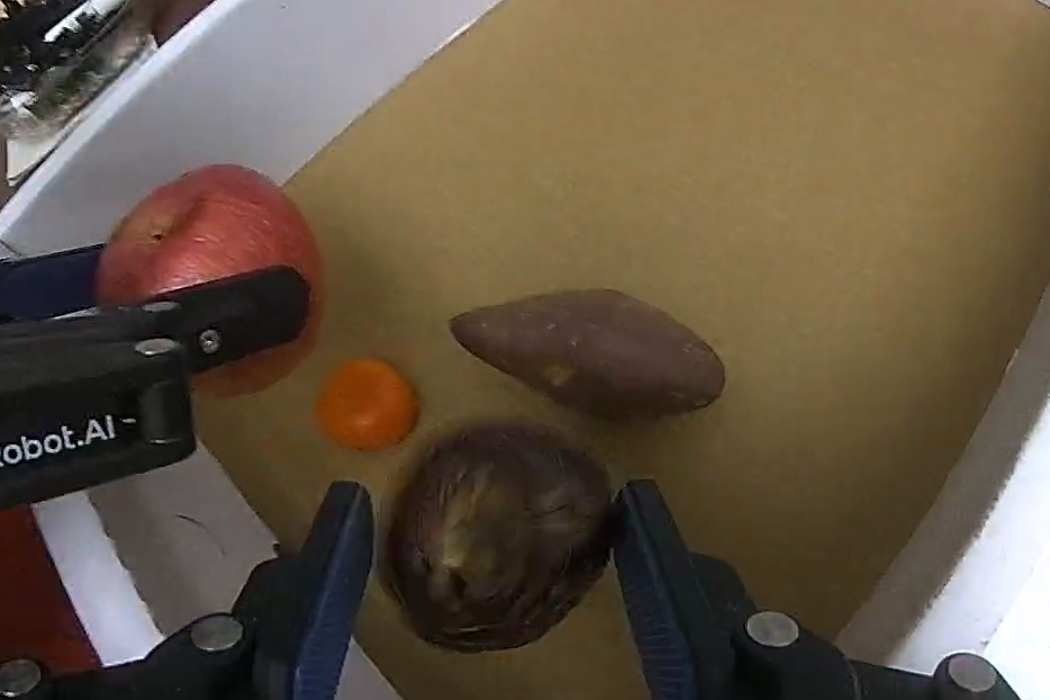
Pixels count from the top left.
[request] In camera-relative terms, what left/right, up/down and forward/back movement carries the sweet potato at column 591, row 351 to the position of the dark brown hairy fruit at column 501, row 552? No need to be exact.
[reply] Left 1 inch, then down 1 inch, then back 4 inches.
[request] With respect to the sweet potato, is the small orange at column 369, row 402 on the right or the left as seen in the photo?
[reply] Left.
[request] Does the sweet potato exceed the width that fits between gripper fingers opened to 3 inches? Reply YES or NO.
[reply] NO.
[request] If the gripper picked up the small orange at column 369, row 402, would it bring it closer to the camera or farther from the camera to place it at the dark brown hairy fruit at column 501, row 552?
[reply] Closer.
